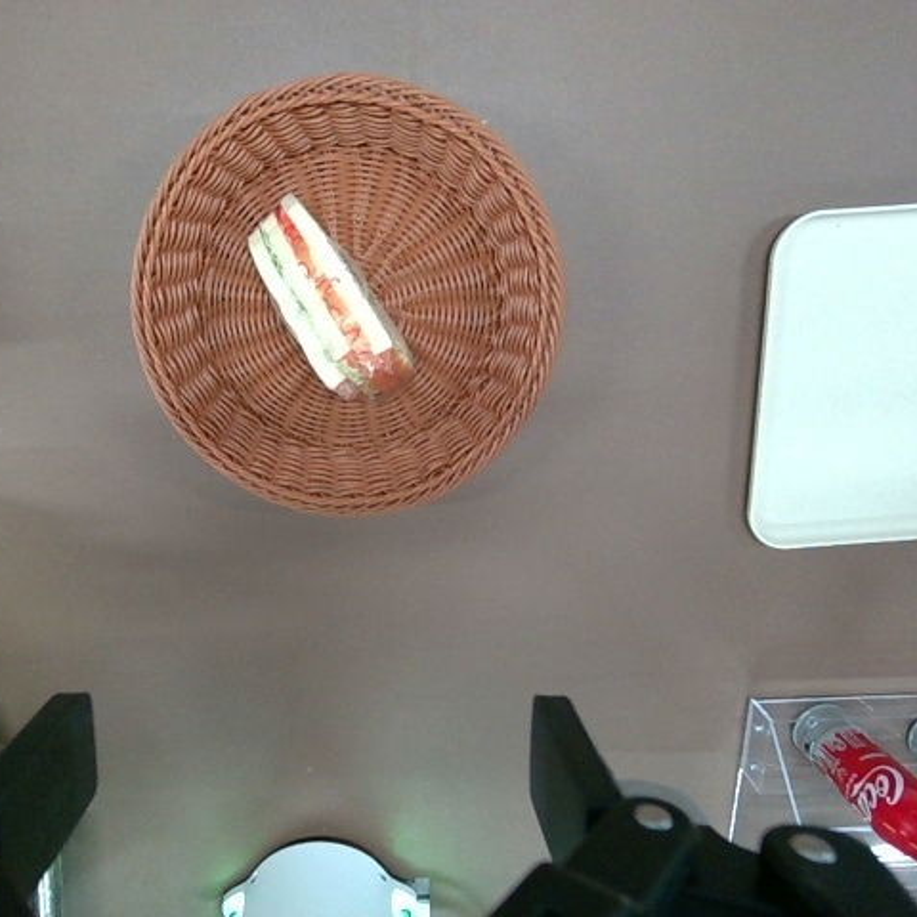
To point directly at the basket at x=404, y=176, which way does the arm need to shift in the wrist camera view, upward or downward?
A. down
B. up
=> B. up
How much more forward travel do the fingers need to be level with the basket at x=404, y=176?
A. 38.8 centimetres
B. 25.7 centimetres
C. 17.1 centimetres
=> A. 38.8 centimetres
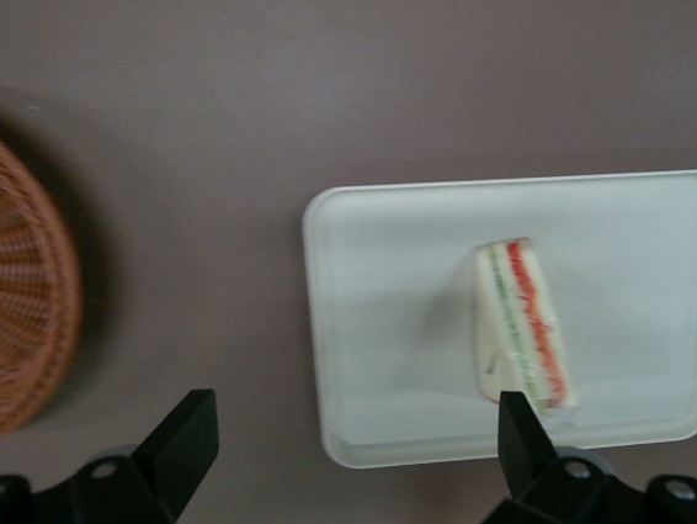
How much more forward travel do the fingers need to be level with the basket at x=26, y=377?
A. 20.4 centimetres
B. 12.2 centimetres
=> A. 20.4 centimetres
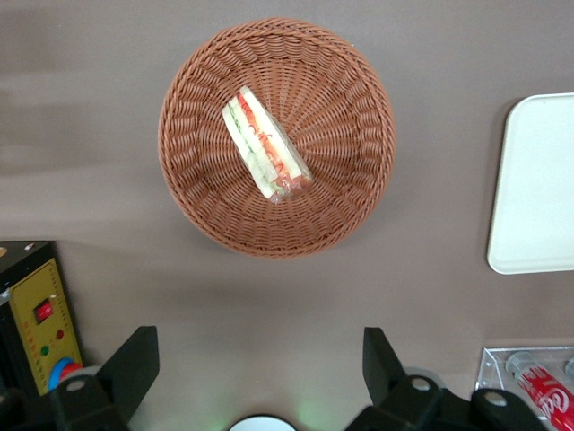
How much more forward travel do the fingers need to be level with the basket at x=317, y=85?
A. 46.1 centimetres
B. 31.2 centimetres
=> B. 31.2 centimetres
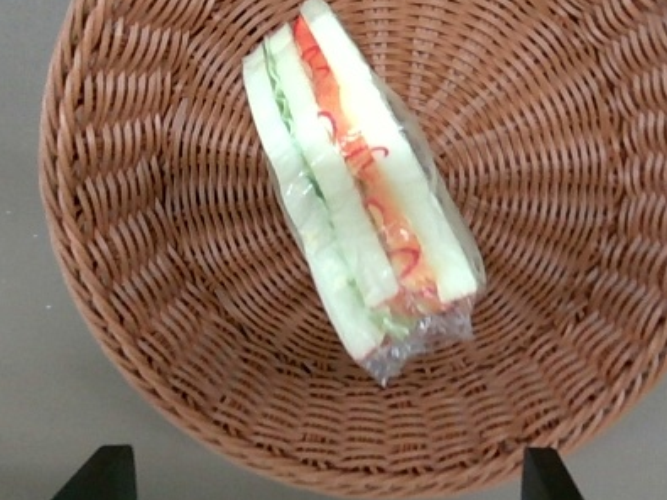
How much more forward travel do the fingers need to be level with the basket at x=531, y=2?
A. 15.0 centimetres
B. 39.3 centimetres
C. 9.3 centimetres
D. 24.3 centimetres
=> A. 15.0 centimetres
